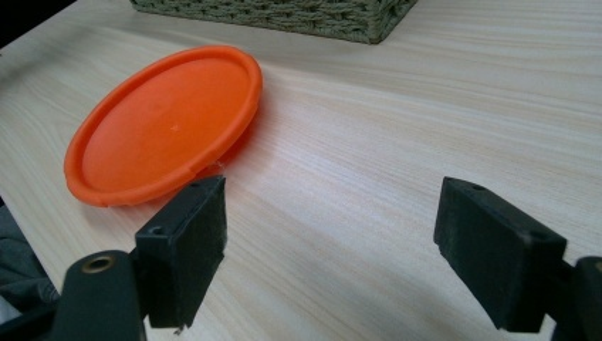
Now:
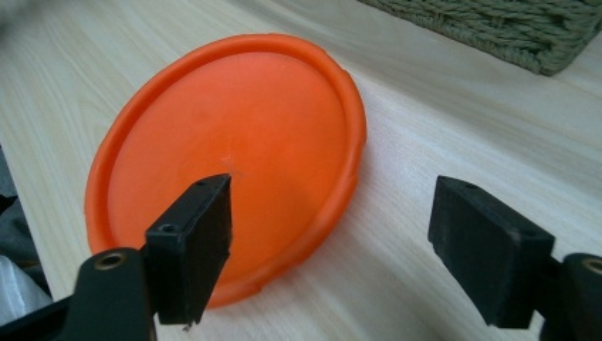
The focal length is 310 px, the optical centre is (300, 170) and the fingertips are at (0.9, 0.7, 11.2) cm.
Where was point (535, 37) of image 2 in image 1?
[359, 21]
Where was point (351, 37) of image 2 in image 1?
[259, 47]
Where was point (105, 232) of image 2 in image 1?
[82, 181]
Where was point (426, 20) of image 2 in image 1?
[305, 28]
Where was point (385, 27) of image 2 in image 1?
[282, 39]
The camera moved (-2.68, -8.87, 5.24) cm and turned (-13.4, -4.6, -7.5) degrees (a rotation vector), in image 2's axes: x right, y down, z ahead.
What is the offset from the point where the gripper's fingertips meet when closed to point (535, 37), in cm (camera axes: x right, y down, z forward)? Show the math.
Same point in image 1: (359, 21)
Lens distortion: small
Without the rotation = (359, 21) rotated by (13.4, 4.6, 7.5) degrees = (425, -73)
Parallax in x = 425 - 535 = -110 px
Pixels from centre = 425 - 300 = 125 px
Depth = (focal length * move right - pixels from centre * move ahead) / parallax = (310 * (-2.68) - 125 * 5.24) / (-110) = (-830.8 - 655) / (-110) = -1485.8 / (-110) = 13.5 cm
Right of the camera ≈ 10.4 cm
Down from the camera ≈ -5.8 cm
Offset = (right, down, depth) - fingertips = (10.4, -5.8, 13.5) - (0.9, 0.7, 11.2) = (9.5, -6.5, 2.3) cm
Would closing now pinch that exact spot? no
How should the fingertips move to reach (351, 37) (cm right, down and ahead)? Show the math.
Same point in image 1: (259, 47)
Lens distortion: small
Without the rotation = (259, 47) rotated by (13.4, 4.6, 7.5) degrees = (304, -50)
Parallax in y = -50 - 37 = -87 px
Pixels from centre = -50 - 170 = -220 px
Depth = (focal length * move down - pixels from centre * move ahead) / parallax = (310 * (-8.87) - (-220) * 5.24) / (-87) = (-2749.7 - (-1152.8)) / (-87) = -1596.9 / (-87) = 18.4 cm
Right of the camera = (x - centre x) * depth / focal length = (351 - 300) * 18.4 / 310 = 3.0 cm
Down from the camera = (y - centre y) * depth / focal length = (37 - 170) * 18.4 / 310 = -7.9 cm
Offset = (right, down, depth) - fingertips = (3.0, -7.9, 18.4) - (0.9, 0.7, 11.2) = (2.1, -8.6, 7.2) cm
Would closing now pinch that exact spot? no
